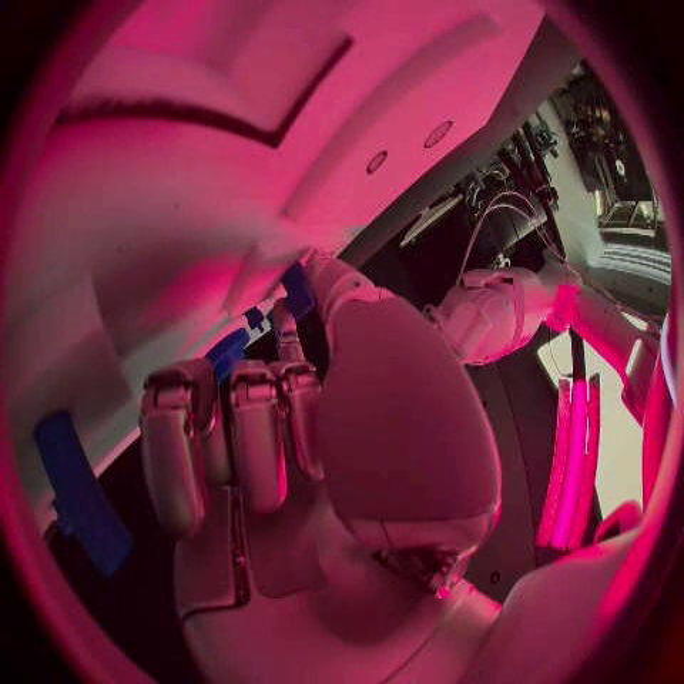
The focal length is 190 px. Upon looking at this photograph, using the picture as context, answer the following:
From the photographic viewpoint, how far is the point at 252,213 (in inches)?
2.42

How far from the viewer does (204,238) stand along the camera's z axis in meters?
0.052

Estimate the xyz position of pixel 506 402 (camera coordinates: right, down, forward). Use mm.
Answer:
(1961, 559, 1653)

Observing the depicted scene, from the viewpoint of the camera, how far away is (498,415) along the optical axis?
5.521 feet

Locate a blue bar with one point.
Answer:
(79,492)

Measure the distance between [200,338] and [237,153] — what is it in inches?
4.20

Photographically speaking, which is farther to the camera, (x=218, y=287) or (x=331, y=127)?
(x=218, y=287)

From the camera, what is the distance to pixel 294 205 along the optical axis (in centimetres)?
7.3

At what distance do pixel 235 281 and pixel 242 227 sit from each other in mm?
35

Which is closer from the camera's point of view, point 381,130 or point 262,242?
point 381,130

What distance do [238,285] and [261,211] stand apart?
0.041 metres

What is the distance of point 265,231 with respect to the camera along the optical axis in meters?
0.077

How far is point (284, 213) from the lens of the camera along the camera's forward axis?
0.250ft

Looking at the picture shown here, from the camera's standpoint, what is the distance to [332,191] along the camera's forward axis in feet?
0.247

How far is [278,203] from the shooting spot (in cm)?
6.8

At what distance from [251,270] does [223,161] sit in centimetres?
5.3

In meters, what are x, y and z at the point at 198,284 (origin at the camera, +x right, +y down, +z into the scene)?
(-0.060, -0.020, 0.069)
